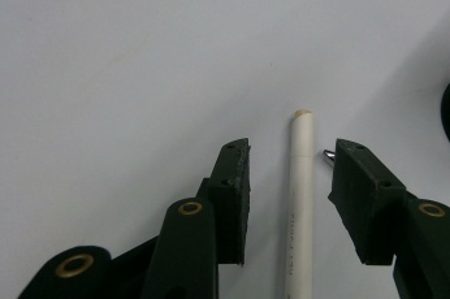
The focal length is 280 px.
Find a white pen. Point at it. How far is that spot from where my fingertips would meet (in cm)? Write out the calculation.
Where the fingertips would meet: pixel (292, 161), depth ≈ 11.4 cm
White pen: pixel (299, 202), depth ≈ 14.6 cm
Ahead = object depth − fingertip depth = 14.6 − 11.4 = 3.2 cm
Right of the fingertips ≈ 0.7 cm
Down from the fingertips ≈ 2.3 cm
Distance = √(ahead² + right² + down²) = √(3.2² + 0.7² + 2.3²) = 4.0 cm
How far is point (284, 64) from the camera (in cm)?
18.4
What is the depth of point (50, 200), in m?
0.147
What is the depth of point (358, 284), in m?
0.142
